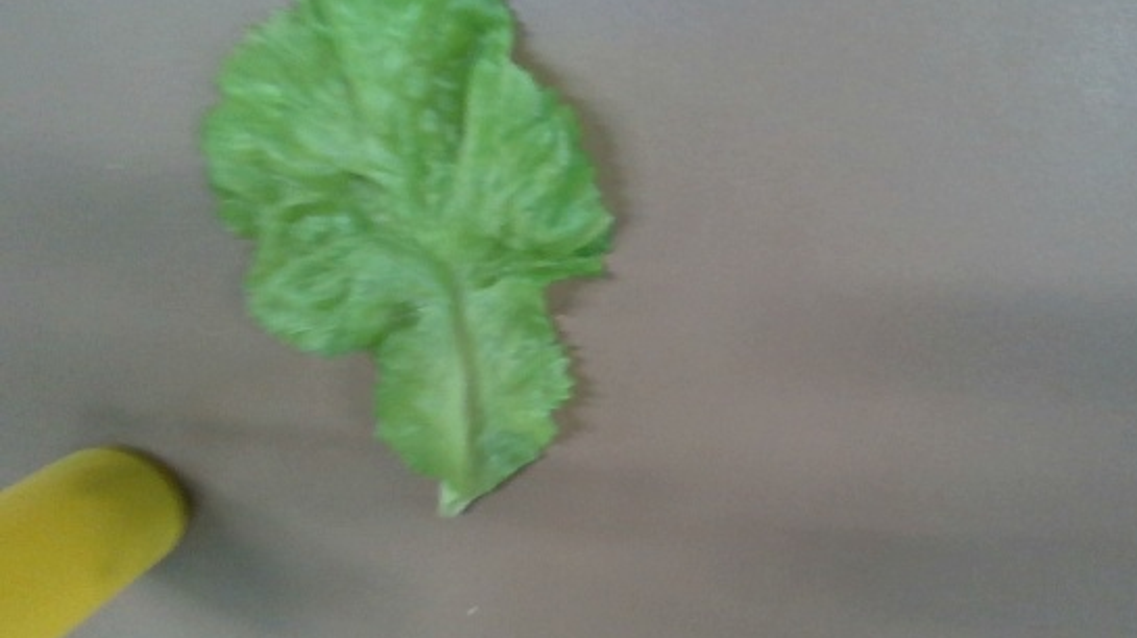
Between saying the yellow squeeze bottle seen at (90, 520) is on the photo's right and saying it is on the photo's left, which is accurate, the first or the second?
The second.
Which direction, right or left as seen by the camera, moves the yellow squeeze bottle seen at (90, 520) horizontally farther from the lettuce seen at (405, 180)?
Left.
